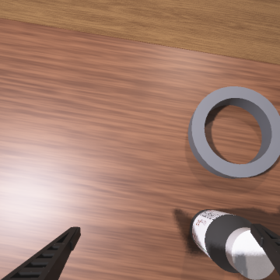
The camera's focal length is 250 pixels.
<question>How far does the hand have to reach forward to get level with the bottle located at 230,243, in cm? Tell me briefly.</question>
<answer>Around 1.5 centimeters forward.</answer>
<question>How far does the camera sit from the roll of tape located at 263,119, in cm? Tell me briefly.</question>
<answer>29.2 centimeters or so.</answer>
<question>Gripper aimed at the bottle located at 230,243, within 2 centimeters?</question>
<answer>No</answer>
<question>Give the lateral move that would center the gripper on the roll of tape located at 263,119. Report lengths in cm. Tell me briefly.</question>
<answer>Something like 12.1 centimeters to the right.</answer>
